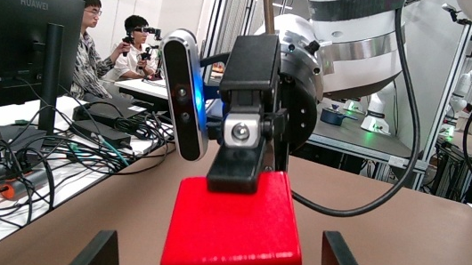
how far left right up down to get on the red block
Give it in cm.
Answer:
right 0.5 / down 0.5
